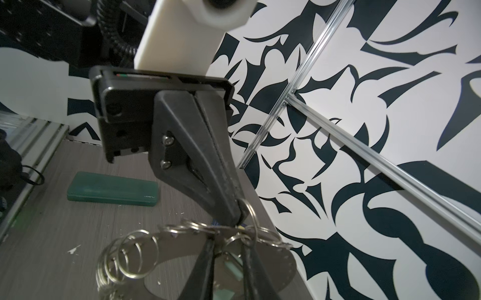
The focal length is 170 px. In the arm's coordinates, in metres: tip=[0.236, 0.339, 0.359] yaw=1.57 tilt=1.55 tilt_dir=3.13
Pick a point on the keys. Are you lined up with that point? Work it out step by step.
Keys: pixel (232, 267)
Going straight down, the gripper lands at: (227, 247)
Offset right in the image ~ -0.004 m
Offset up in the image ~ -0.017 m
Image right, in the arm's axes = (cos(yaw), sin(yaw)) = (cos(1.57), sin(1.57)) = (0.001, 1.000)
Image up, in the arm's axes = (-sin(yaw), cos(yaw)) = (-1.000, 0.001)
Move = offset right * image right + offset up * image up = -0.004 * (0.001, 1.000) + (-0.017) * (-1.000, 0.001) = (0.017, -0.004) m
Target = tip + move = (0.236, 0.339) + (0.017, -0.004) = (0.253, 0.335) m
Distance to move = sqrt(0.017**2 + (-0.004)**2) = 0.017 m
Lined up (within 0.02 m)? 0.017 < 0.02, so yes
